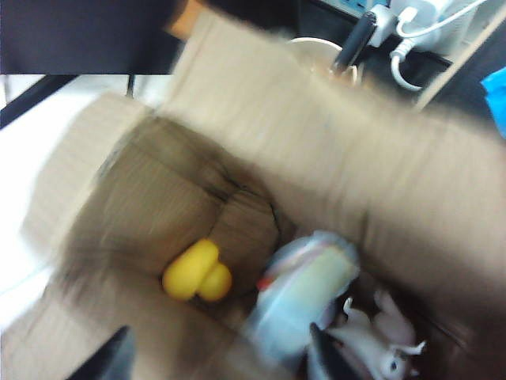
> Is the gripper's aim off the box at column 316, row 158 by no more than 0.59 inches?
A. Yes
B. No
B.
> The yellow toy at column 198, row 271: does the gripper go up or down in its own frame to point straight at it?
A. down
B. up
A.
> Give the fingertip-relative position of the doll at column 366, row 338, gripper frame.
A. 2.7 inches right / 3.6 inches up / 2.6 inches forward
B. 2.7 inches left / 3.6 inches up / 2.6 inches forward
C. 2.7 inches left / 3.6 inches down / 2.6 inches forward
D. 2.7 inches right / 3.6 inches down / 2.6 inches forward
D.
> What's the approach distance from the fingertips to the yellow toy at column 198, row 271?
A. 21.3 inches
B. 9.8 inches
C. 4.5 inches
C.
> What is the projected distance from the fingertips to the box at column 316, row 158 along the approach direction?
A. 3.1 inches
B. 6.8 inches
A.
